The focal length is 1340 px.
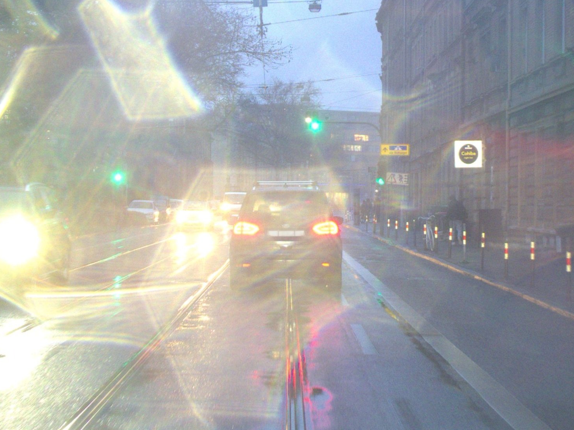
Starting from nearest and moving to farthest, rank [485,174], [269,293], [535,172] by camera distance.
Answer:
[269,293], [535,172], [485,174]

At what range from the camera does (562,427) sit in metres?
8.94

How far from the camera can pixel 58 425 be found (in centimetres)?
886

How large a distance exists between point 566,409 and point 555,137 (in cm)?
2712

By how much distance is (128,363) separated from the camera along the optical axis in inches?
490

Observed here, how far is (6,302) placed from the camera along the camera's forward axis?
1910cm

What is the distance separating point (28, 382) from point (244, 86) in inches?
715

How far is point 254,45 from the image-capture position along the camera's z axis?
2827cm

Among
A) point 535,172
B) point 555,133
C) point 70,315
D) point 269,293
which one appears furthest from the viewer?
point 535,172

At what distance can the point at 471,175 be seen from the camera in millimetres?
52835

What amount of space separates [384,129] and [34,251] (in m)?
43.2

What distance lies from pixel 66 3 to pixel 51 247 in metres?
26.2

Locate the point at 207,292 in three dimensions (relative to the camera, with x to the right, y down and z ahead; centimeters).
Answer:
(-123, 120, 2081)

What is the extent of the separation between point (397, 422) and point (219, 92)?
19.5 metres

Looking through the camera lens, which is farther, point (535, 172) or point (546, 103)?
point (535, 172)

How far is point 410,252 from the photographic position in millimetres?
61800

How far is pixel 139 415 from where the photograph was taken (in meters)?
9.18

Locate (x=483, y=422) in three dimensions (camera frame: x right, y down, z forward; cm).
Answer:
(136, 142, 923)

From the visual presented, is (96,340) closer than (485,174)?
Yes

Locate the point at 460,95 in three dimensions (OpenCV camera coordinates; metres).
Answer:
(7.95, -5.44, 61.26)

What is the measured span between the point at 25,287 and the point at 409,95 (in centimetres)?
4358

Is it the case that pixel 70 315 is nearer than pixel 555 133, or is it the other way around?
pixel 70 315

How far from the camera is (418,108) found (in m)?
61.5
